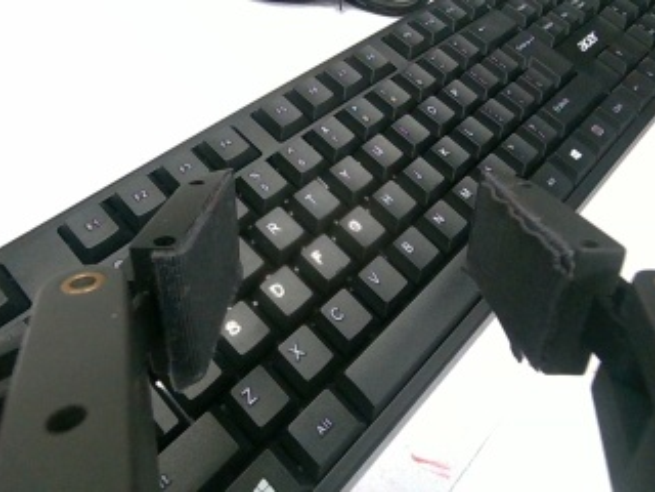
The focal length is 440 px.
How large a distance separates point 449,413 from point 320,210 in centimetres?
8.5

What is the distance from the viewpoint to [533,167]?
198mm

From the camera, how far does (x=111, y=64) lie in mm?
209

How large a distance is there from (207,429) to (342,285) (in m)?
0.064

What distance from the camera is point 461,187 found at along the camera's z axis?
18.1 centimetres

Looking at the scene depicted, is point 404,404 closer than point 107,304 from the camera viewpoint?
No

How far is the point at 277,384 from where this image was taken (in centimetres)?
13.4

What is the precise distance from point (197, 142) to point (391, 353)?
10.9 cm

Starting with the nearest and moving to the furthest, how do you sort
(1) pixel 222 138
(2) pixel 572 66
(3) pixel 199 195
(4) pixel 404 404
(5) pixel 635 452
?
(5) pixel 635 452 → (3) pixel 199 195 → (4) pixel 404 404 → (1) pixel 222 138 → (2) pixel 572 66

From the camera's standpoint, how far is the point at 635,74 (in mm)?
239

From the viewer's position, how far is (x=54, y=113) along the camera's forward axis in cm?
19.0

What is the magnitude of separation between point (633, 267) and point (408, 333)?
121 millimetres

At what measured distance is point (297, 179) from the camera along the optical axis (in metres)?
0.174

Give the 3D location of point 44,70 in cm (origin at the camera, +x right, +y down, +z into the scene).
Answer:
(-13.1, -8.1, 20.1)

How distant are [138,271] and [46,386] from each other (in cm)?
2.6

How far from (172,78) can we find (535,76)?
178 millimetres

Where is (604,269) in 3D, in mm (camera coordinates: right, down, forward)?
(47, 4, 75)

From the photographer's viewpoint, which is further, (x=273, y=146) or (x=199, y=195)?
(x=273, y=146)

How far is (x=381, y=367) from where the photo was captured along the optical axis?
0.142 metres

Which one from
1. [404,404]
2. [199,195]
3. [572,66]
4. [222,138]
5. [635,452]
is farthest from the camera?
[572,66]

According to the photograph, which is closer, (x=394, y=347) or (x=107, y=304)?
(x=107, y=304)

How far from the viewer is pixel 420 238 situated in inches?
6.56

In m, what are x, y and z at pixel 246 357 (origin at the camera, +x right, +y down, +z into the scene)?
(-0.025, 0.035, 0.137)
